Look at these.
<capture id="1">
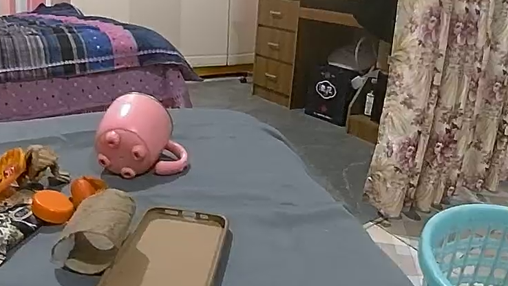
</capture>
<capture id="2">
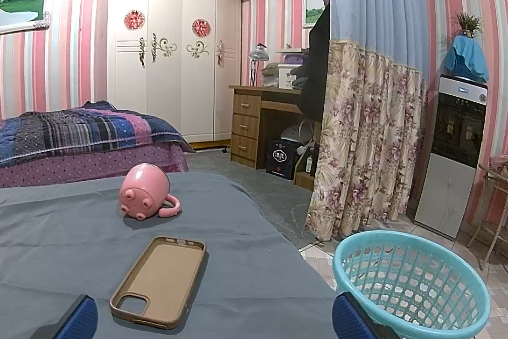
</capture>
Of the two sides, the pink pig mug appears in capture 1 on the left.
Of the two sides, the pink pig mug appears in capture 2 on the left.
